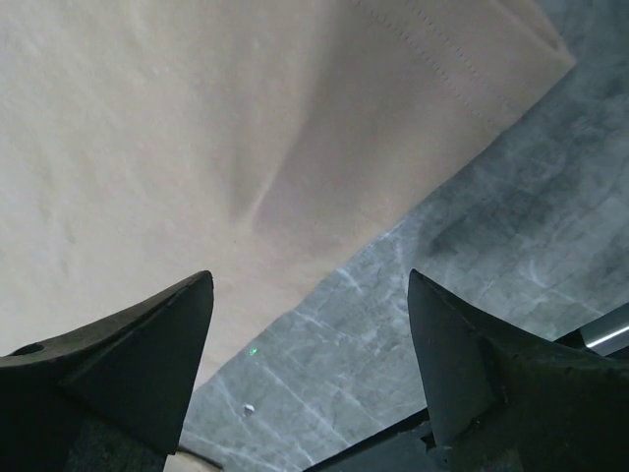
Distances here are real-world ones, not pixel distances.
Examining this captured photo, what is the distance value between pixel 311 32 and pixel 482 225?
0.290 ft

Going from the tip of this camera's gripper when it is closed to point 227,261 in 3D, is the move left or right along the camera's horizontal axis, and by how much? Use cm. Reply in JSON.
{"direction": "left", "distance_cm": 4.0}

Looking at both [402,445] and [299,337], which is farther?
[402,445]

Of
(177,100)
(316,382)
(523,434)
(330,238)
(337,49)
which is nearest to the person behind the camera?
(523,434)

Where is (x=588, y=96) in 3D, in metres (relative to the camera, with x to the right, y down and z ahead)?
(0.076, -0.039, 0.109)

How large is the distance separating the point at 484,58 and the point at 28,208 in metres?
0.222

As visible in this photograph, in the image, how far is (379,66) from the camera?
118mm

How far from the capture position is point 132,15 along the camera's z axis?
127mm

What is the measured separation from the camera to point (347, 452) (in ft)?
0.908

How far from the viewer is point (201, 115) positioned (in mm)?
142

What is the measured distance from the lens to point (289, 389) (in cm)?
24.1

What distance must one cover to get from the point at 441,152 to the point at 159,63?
10.2 cm

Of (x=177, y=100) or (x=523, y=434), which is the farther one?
(x=177, y=100)

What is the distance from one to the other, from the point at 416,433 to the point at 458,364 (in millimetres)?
170

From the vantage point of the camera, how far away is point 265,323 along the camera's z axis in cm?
20.6

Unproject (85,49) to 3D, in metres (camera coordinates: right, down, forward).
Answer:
(-0.085, -0.066, 0.138)

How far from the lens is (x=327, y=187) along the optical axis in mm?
148

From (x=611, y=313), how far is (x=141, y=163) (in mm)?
200

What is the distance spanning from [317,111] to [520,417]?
0.342 feet

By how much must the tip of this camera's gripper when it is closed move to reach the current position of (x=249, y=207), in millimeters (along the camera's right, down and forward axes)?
(-25, -29, 13)

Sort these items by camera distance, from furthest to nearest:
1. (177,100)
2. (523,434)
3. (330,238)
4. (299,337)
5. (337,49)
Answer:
1. (299,337)
2. (330,238)
3. (177,100)
4. (337,49)
5. (523,434)

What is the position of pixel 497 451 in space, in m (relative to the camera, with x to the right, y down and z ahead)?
(0.034, 0.042, 0.074)

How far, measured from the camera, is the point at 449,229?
0.478 ft

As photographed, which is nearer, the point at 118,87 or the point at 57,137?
the point at 118,87

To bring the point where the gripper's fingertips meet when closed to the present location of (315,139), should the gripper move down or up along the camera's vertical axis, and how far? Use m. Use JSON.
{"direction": "up", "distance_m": 0.052}

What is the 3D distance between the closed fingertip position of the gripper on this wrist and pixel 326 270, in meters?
0.025

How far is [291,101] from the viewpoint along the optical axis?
13.1 cm
